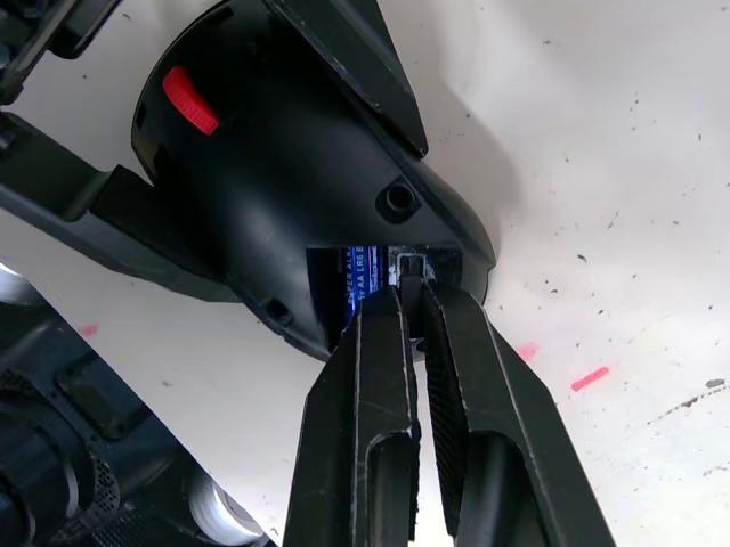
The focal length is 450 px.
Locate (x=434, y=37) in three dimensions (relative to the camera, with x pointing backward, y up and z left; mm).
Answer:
(-112, 58, -18)

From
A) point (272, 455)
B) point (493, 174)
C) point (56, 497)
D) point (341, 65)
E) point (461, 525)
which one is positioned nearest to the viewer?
point (461, 525)

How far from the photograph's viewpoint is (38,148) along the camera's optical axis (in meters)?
0.105

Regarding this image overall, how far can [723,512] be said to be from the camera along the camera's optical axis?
0.447ft

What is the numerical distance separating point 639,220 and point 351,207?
77 mm

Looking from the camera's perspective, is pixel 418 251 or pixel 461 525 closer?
pixel 461 525

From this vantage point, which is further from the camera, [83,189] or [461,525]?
[83,189]

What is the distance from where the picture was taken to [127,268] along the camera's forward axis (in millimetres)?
112

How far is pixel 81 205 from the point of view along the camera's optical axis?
104 mm

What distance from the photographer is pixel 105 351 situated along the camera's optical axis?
0.566 ft

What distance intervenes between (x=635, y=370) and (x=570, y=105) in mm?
78

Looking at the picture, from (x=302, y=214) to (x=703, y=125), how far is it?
99 millimetres

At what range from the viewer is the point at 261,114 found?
0.346 feet

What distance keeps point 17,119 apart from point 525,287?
137 mm

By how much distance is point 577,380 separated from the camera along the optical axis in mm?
134

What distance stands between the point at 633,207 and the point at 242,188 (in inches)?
3.96

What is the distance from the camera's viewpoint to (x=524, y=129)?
11.5 centimetres

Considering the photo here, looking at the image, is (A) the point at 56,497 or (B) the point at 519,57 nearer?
(B) the point at 519,57

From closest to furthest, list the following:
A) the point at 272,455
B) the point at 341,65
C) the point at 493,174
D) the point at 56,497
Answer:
the point at 341,65, the point at 493,174, the point at 272,455, the point at 56,497

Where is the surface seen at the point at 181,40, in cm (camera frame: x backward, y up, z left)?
(-11.6, 5.9, 4.7)

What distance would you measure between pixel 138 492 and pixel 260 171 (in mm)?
339

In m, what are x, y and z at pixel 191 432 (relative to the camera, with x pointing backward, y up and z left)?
(-0.175, -0.065, 0.068)

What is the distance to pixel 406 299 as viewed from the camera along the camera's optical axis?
10.6cm
